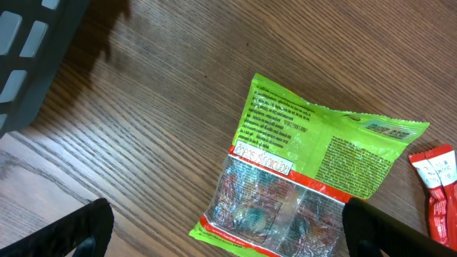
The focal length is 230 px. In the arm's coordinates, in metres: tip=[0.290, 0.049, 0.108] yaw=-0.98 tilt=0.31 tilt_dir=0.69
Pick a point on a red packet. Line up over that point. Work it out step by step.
Red packet: at (440, 156)
Where the gripper would land: (232, 150)
Error right in the picture ~ 0.184 m
Error up in the picture ~ -0.004 m
Picture right, in the arm's axes = (cos(yaw), sin(yaw)) = (cos(-0.98), sin(-0.98)) = (0.557, -0.830)
Picture up, in the arm's axes = (-sin(yaw), cos(yaw)) = (0.830, 0.557)
Move = error right * picture right + error up * picture up = 0.184 * (0.557, -0.830) + (-0.004) * (0.830, 0.557) = (0.099, -0.155) m
Target = tip + move = (0.290, 0.049) + (0.099, -0.155) = (0.389, -0.106) m
Distance to move = sqrt(0.099**2 + (-0.155)**2) = 0.184 m
Lined up before the move (within 0.02 m)? 0.184 >= 0.02, so no
